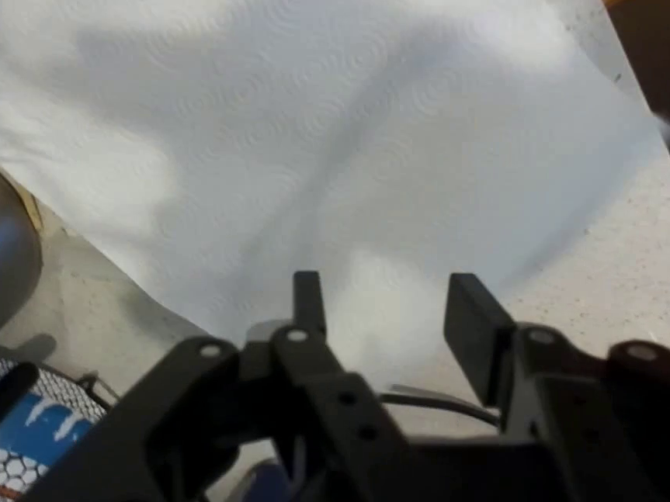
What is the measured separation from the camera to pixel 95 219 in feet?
1.221

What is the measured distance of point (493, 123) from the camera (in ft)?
1.127

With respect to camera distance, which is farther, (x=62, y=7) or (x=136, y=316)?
(x=136, y=316)

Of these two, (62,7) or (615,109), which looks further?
(615,109)

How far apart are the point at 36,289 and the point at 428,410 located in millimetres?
318

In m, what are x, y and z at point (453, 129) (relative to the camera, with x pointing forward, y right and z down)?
(0.345, 0.069, -0.072)

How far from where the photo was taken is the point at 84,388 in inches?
18.25

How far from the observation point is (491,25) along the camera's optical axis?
31.6cm

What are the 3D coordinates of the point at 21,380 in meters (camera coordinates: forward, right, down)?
(0.362, -0.209, 0.087)

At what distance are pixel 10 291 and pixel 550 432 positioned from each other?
371 mm

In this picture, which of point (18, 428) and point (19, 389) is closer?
point (19, 389)

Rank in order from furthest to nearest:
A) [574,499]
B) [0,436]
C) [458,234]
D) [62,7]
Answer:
[0,436], [458,234], [62,7], [574,499]

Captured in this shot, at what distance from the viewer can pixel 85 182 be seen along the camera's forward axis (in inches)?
14.15

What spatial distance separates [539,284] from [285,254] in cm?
17.2

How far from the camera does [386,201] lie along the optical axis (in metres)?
0.368

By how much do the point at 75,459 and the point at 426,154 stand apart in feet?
0.980

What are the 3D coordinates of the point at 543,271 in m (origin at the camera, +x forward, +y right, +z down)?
(0.394, 0.137, 0.014)

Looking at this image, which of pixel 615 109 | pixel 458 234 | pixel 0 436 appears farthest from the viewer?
pixel 0 436

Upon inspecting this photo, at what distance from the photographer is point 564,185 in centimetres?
36.2

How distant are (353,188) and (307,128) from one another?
49 mm

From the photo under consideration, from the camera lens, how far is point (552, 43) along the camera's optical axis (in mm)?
321

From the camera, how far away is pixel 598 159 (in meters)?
0.354

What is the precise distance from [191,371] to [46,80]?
29.2 cm
